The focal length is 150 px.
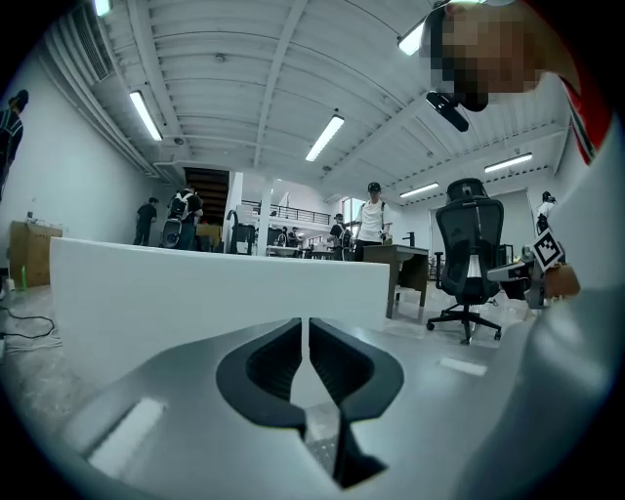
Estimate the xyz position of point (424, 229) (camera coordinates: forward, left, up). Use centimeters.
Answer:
(415.0, -378.9, 62.6)

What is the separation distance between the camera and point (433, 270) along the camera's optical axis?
4270mm

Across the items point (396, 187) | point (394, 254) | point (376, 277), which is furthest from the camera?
point (396, 187)

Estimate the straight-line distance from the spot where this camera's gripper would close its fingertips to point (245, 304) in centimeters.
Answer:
31.1

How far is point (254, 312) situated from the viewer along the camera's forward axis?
1.173 feet

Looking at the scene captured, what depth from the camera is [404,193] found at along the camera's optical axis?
3.914 meters

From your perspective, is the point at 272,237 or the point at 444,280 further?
the point at 272,237

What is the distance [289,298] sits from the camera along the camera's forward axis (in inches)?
15.53

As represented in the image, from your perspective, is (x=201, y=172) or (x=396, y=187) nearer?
(x=201, y=172)

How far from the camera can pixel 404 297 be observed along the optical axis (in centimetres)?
220.8

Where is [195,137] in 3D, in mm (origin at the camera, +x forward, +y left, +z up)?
(1984, 2164, 2109)

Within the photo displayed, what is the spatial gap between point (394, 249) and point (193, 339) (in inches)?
63.71

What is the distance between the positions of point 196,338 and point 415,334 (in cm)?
141.2

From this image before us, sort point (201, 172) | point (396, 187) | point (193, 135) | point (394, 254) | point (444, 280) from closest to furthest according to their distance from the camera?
1. point (444, 280)
2. point (394, 254)
3. point (193, 135)
4. point (201, 172)
5. point (396, 187)

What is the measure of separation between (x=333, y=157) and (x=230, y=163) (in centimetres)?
249.0

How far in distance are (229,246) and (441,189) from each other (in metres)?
6.323

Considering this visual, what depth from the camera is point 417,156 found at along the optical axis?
2.602 m

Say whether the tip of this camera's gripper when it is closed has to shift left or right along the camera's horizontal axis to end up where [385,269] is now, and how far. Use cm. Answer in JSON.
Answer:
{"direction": "right", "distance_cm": 29.4}

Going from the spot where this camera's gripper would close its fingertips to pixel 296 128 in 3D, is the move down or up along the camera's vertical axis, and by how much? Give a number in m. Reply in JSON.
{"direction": "up", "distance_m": 2.297}

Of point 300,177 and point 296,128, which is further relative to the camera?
point 300,177

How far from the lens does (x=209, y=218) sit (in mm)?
3858

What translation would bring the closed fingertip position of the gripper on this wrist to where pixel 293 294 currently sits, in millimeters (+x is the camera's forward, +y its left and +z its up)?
(290, 53, -77)

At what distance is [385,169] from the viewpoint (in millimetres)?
3331

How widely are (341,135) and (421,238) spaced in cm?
405.7

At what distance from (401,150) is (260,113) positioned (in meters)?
2.909

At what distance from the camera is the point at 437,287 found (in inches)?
42.75

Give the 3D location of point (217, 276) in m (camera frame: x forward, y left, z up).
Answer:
(0.330, 0.230, -0.072)
